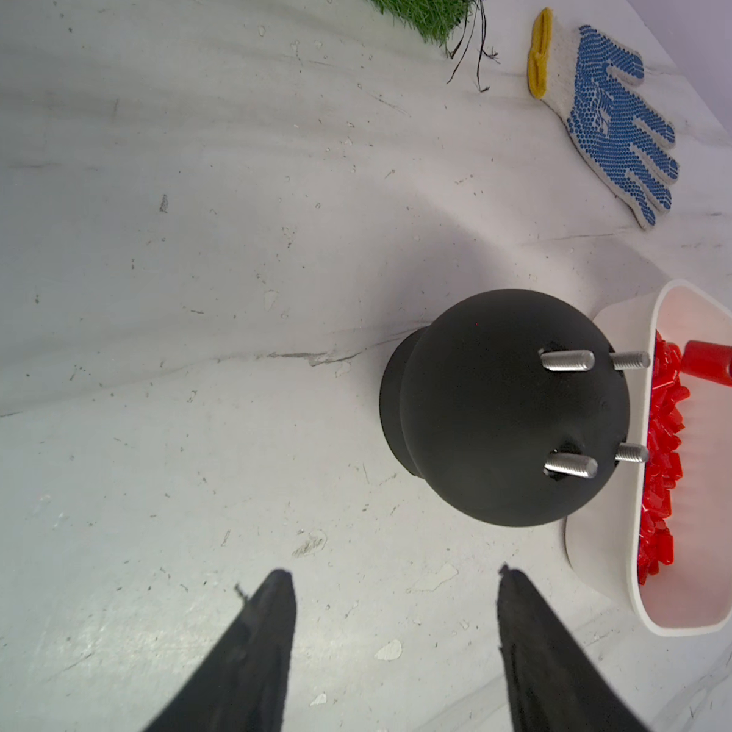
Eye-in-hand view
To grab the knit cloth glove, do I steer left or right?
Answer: Right
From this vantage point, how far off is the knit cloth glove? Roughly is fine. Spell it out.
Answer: Thirty-seven centimetres
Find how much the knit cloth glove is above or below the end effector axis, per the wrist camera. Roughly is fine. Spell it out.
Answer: Up fourteen centimetres
